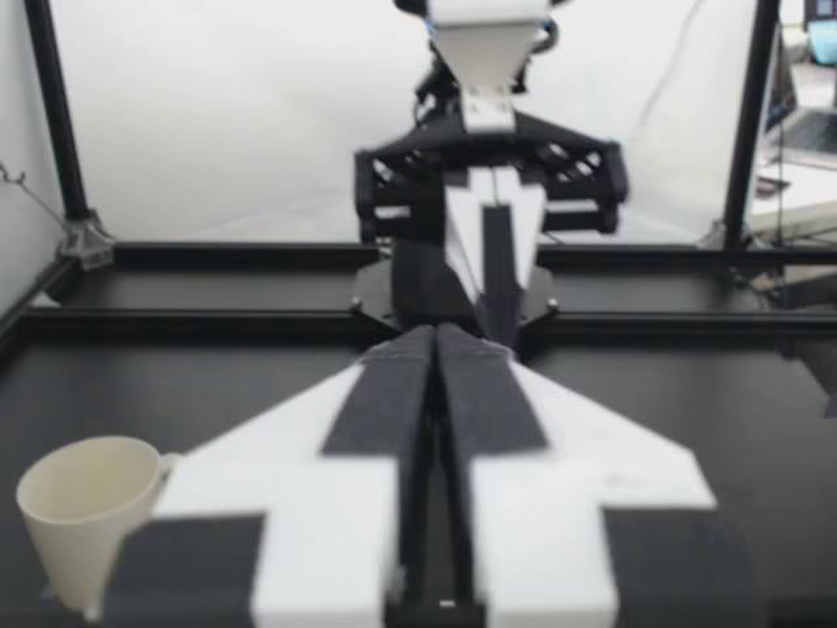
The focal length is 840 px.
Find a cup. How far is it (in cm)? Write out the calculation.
Pixel: (88, 493)
Edges: (43, 566), (121, 437)
Size in pixels = sqrt((121 - 43)^2 + (566 - 437)^2) = 151 px
Actual size ≈ 8.1 cm
Depth = focal length * actual size / size in pixels = 840 * 8.1 / 151 = 45.1 cm
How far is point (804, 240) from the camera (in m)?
1.085
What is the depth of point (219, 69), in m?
0.889
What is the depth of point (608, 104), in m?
0.903
